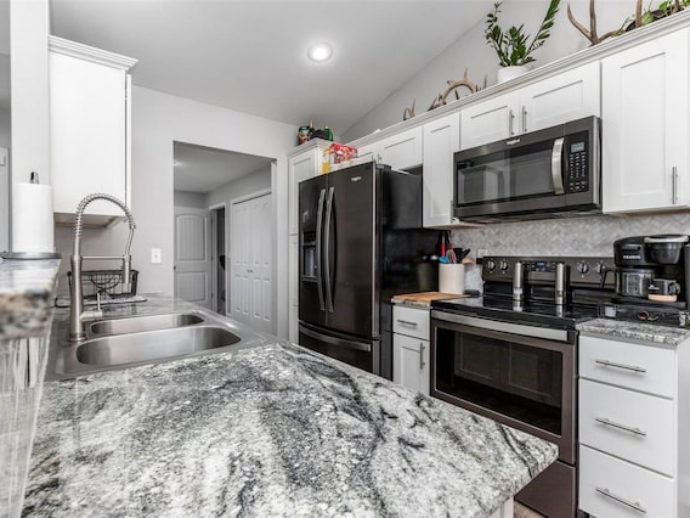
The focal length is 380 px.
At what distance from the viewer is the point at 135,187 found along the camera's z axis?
9.64ft

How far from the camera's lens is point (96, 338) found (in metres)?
1.30

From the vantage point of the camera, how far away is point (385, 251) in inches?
98.8

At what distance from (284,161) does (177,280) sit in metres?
3.63

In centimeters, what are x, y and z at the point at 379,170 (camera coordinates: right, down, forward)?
(22, -57, 249)

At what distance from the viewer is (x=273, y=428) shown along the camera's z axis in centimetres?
64

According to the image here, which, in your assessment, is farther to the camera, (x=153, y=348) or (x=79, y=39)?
(x=79, y=39)

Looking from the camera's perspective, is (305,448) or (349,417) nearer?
(305,448)

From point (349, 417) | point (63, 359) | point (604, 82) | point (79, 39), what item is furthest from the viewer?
point (79, 39)

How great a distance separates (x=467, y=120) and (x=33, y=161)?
2.36m

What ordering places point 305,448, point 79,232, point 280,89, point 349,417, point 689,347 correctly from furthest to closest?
point 280,89, point 689,347, point 79,232, point 349,417, point 305,448

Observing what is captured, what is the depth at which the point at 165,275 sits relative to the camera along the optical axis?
121 inches

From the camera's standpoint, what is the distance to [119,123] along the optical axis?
2.00 metres

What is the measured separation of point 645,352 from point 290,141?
3.27m

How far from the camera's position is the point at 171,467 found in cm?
52

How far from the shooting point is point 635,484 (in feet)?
4.94

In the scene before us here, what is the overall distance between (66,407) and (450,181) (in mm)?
2355

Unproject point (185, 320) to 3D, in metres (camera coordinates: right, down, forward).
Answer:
(-0.77, 0.29, 1.83)

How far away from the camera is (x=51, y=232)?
1552 mm

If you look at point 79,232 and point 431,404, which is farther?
point 79,232

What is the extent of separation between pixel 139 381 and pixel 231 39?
2615 mm

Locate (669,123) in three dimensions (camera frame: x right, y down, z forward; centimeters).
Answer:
(141, -59, 169)

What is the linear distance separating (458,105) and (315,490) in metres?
2.54
